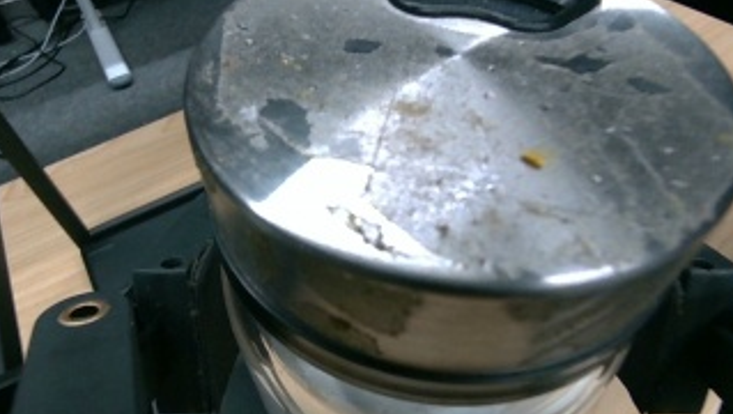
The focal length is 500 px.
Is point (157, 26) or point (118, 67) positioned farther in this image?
point (157, 26)

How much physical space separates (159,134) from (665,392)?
378 millimetres

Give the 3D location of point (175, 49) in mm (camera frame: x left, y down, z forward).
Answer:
(679, -560, 1782)

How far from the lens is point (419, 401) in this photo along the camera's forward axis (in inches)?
2.40

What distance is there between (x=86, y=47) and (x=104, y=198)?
1.807 m

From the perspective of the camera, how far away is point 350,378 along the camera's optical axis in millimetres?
61

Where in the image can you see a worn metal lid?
(458, 132)

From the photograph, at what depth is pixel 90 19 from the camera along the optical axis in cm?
177.4

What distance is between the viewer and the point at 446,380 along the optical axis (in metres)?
0.058

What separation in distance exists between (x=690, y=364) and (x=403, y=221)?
0.060 meters

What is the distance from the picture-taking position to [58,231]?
316 millimetres

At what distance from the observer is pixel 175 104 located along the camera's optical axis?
1.544 m

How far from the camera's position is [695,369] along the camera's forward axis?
7.8 centimetres

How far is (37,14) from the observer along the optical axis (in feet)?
6.122

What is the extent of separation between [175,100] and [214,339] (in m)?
1.628

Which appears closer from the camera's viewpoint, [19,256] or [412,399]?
[412,399]

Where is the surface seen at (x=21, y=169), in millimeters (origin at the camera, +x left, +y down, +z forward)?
(178, -20, 258)

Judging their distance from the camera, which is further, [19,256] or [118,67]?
[118,67]
